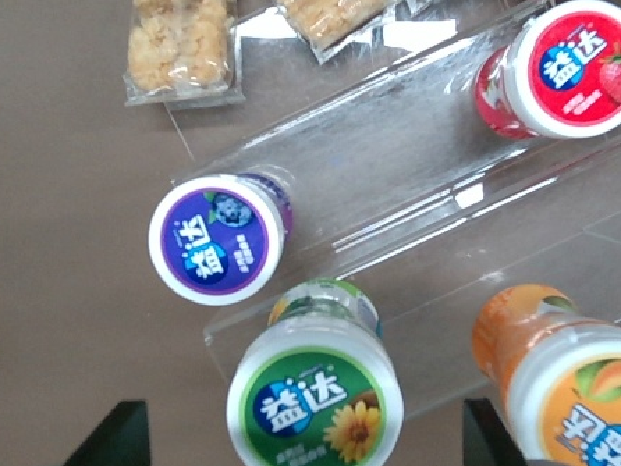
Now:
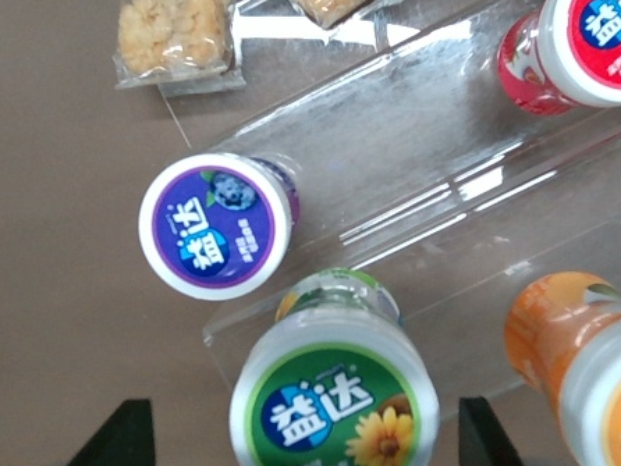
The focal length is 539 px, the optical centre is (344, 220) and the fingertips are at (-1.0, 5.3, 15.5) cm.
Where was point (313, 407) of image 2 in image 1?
[296, 400]
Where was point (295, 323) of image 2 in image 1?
[284, 329]
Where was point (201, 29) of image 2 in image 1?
[204, 52]
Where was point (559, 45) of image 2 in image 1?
[520, 85]
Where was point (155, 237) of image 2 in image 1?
[163, 249]
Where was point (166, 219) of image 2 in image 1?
[173, 233]
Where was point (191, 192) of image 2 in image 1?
[195, 210]
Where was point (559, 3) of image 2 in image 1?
[521, 48]
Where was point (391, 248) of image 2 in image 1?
[376, 258]
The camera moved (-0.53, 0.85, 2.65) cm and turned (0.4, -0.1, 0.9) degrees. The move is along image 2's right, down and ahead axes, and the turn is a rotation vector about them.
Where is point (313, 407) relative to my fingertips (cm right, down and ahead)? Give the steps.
Same point in image 1: (296, 400)
Lens distortion: small
Corrected for the turn = (296, 400) rotated by (-0.4, 0.1, -0.9) degrees = (300, 405)
Disparity in x = 300 - 313 = -13 px
Pixels from centre = 300 - 344 = -44 px
Depth = (focal length * move right - pixels from centre * move ahead) / disparity = (539 * (-0.53) - (-44) * 2.65) / (-13) = (-285.67 - (-116.6)) / (-13) = -169.07 / (-13) = 13.0 cm
Right of the camera = (x - centre x) * depth / focal length = (313 - 344) * 13.0 / 539 = -0.7 cm
Down from the camera = (y - centre y) * depth / focal length = (407 - 220) * 13.0 / 539 = 4.5 cm
Offset = (right, down, depth) - fingertips = (-0.7, 4.5, 13.0) - (-1.0, 5.3, 15.5) = (0.3, -0.8, -2.5) cm
Between the fingers? maybe
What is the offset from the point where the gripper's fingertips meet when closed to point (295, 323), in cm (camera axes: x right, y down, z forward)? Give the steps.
Same point in image 1: (284, 329)
Lens distortion: small
Corrected for the turn = (284, 329) rotated by (-0.4, 0.1, -0.9) degrees = (287, 334)
Disparity in y = 334 - 323 = 11 px
Pixels from centre = 334 - 220 = 114 px
Depth = (focal length * move down - pixels from centre * move ahead) / disparity = (539 * 0.85 - 114 * 2.65) / 11 = (458.15 - 302.1) / 11 = 156.05 / 11 = 14.2 cm
Right of the camera = (x - centre x) * depth / focal length = (295 - 344) * 14.2 / 539 = -1.3 cm
Down from the camera = (y - centre y) * depth / focal length = (323 - 220) * 14.2 / 539 = 2.7 cm
Offset = (right, down, depth) - fingertips = (-1.3, 2.7, 14.2) - (-1.0, 5.3, 15.5) = (-0.3, -2.6, -1.3) cm
Between the fingers? no
